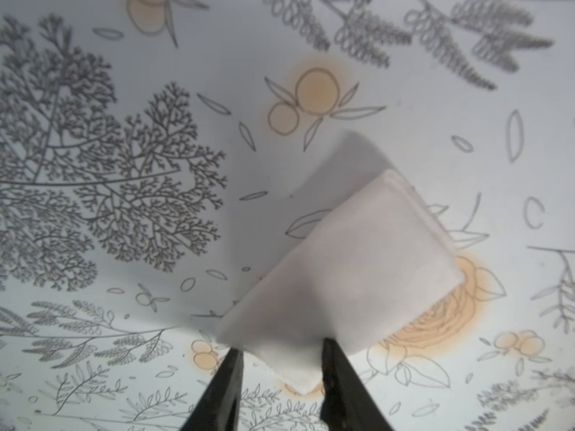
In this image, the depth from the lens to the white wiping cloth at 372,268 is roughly 8 centimeters.
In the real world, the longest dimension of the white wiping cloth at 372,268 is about 8 centimeters.
